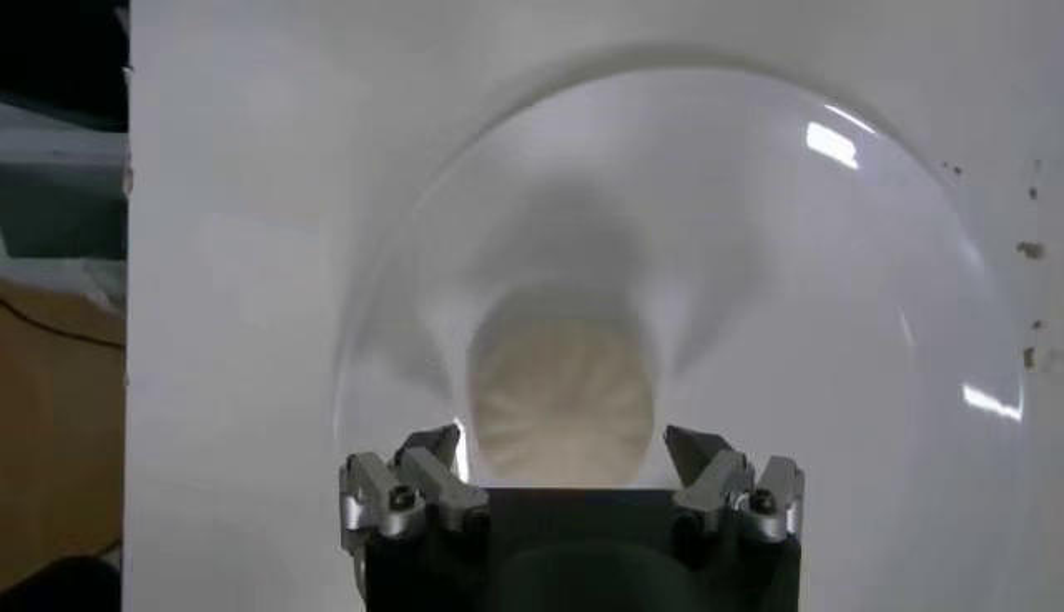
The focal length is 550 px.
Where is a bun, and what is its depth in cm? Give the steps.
Position in the image: (557, 398)
Opposite edges: (471, 403), (652, 403)
Size in pixels = 652 - 471 = 181 px
Actual size: about 8.4 cm
Distance = focal length * actual size / size in pixels = 550 * 8.4 / 181 = 25.5 cm
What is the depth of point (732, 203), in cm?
26.1
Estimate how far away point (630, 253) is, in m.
0.259
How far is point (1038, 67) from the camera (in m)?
0.281
